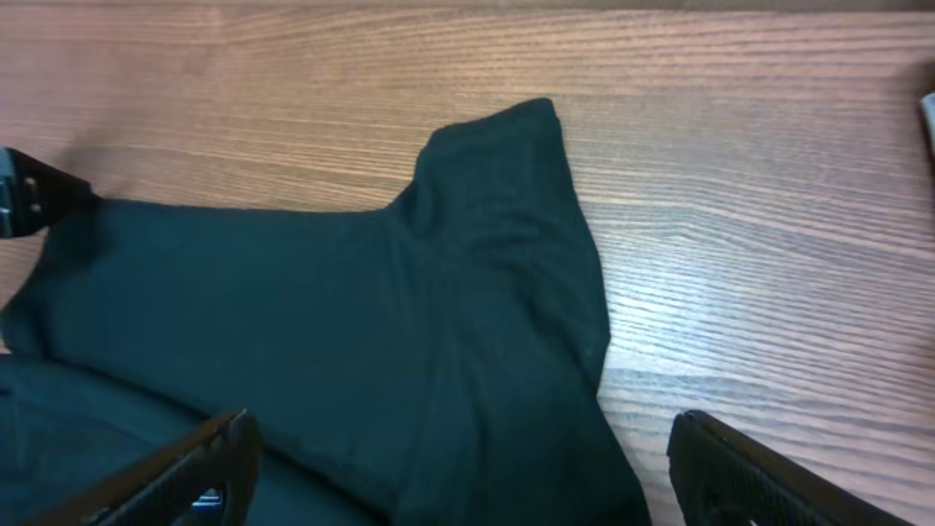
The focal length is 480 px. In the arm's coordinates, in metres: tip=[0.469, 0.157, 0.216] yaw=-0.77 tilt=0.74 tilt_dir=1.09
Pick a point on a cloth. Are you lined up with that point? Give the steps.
Cloth: pixel (395, 326)
Spot straight below the gripper: (550, 407)
Gap right in the picture ≈ -0.109 m
Gap up in the picture ≈ 0.054 m
Picture right, in the arm's axes = (cos(yaw), sin(yaw)) = (cos(-0.77), sin(-0.77)) = (0.718, -0.696)
Picture up, in the arm's axes = (-sin(yaw), cos(yaw)) = (0.696, 0.718)
Move = gap right × picture right + gap up × picture up = -0.109 × (0.718, -0.696) + 0.054 × (0.696, 0.718) = (-0.041, 0.115) m
Goal = tip + move = (0.469, 0.157) + (-0.041, 0.115) = (0.428, 0.272) m
Length of the move = √((-0.041)² + 0.115²) = 0.122 m
Lined up (within 0.02 m)? 0.122 ≥ 0.02, so no
